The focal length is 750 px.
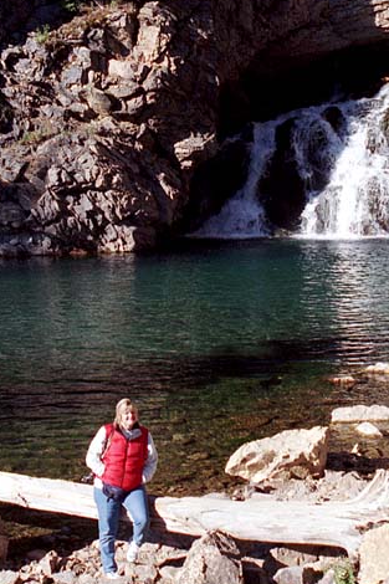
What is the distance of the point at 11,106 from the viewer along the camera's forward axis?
40384 millimetres

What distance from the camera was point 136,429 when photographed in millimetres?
8791

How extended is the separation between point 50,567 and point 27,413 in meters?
5.99

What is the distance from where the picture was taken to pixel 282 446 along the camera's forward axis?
428 inches

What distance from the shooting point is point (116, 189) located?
130ft

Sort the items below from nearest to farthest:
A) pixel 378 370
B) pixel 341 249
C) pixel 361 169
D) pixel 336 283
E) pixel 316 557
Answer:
pixel 316 557, pixel 378 370, pixel 336 283, pixel 341 249, pixel 361 169

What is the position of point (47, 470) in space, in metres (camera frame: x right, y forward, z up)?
(-2.15, 11.65, -2.63)

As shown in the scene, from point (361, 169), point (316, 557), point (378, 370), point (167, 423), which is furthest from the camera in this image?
point (361, 169)

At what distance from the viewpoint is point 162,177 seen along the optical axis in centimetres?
4208

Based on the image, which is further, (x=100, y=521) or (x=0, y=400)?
(x=0, y=400)

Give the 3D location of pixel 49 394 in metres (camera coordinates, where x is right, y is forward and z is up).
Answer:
(-2.85, 15.44, -2.01)

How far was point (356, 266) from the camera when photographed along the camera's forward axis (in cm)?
3091

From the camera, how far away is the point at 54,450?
12.4 metres

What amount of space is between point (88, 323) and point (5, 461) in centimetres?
1009

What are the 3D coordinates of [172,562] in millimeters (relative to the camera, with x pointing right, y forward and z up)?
(-228, 8513, -2939)

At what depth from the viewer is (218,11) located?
4598cm

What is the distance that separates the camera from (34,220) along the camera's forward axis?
37963 millimetres

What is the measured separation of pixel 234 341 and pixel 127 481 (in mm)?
11156

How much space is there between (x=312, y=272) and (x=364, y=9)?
1074 inches

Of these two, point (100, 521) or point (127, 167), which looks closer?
point (100, 521)

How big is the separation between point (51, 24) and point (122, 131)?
7740 millimetres

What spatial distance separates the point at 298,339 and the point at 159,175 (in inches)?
961

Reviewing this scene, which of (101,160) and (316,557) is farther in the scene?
(101,160)
